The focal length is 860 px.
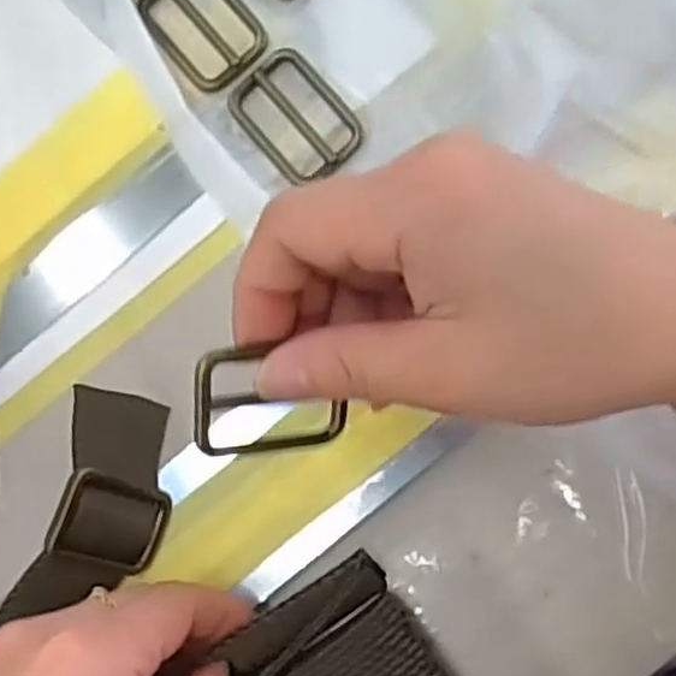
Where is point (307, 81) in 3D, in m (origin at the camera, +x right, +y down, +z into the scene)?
(-0.011, -0.084, 0.301)

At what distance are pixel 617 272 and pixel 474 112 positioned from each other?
120 mm

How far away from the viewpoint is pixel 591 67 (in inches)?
11.70

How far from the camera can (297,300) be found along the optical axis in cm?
22.5

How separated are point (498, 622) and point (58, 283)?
0.617ft

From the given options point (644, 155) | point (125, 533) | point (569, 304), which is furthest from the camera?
point (644, 155)

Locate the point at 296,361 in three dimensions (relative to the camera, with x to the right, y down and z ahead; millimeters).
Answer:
(-11, 6, 215)

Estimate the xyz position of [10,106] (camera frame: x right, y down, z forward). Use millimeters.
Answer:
(-117, -81, 309)

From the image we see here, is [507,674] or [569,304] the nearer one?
[569,304]

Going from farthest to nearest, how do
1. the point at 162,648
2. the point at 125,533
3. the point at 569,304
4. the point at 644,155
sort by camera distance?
the point at 644,155 → the point at 125,533 → the point at 162,648 → the point at 569,304

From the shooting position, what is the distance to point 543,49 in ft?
0.95

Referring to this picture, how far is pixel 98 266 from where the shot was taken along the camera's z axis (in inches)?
11.77

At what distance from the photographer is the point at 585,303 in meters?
0.19

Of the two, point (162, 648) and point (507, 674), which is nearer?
point (162, 648)

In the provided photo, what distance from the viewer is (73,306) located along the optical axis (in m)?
0.30

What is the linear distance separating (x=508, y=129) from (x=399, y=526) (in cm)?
13.1

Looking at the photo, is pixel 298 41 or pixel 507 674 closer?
pixel 507 674

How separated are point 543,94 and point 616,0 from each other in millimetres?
35

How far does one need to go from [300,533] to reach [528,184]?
14.2 cm

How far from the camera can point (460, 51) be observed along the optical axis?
30.0 centimetres

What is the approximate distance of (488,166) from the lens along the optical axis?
0.622 ft

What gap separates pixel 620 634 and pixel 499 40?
0.19 m

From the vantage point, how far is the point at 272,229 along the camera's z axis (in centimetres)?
20.5
